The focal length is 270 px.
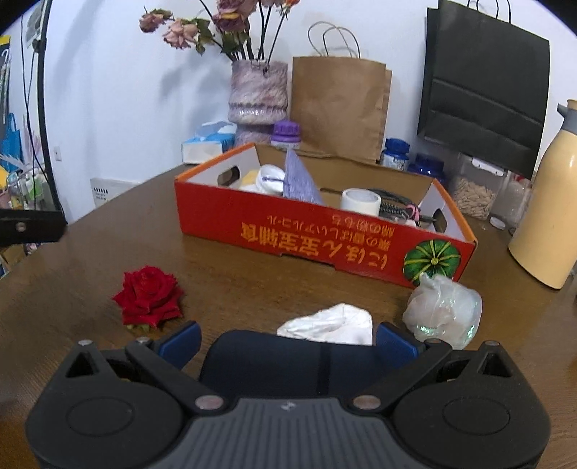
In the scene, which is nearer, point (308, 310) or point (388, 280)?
point (308, 310)

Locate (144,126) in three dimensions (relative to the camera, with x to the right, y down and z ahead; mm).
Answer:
(-487, -451, 724)

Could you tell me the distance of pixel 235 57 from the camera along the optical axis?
0.456 meters

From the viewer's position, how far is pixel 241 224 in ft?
0.904

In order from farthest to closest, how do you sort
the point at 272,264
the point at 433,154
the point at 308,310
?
the point at 433,154 → the point at 272,264 → the point at 308,310

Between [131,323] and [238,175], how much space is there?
0.934 ft

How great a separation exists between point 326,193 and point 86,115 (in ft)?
3.634

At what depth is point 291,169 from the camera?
1.053ft

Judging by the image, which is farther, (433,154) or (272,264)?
(433,154)

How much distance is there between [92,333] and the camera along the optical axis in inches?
6.99

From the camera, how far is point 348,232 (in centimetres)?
24.3

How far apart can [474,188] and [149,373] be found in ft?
1.893

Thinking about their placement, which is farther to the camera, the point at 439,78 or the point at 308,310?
the point at 439,78

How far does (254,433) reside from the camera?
45mm

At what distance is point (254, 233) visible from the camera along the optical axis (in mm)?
277

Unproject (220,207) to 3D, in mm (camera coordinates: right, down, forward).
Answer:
(-72, -55, 270)

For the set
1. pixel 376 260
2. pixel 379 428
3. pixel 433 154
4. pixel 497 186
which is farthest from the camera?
pixel 433 154

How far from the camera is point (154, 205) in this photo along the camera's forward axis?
1.237 feet

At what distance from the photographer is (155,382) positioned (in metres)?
0.063

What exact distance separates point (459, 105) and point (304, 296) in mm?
447

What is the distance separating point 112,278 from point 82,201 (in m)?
1.254

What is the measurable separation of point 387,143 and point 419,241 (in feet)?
1.206

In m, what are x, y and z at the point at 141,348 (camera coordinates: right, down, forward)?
(-0.050, 0.029, 0.077)
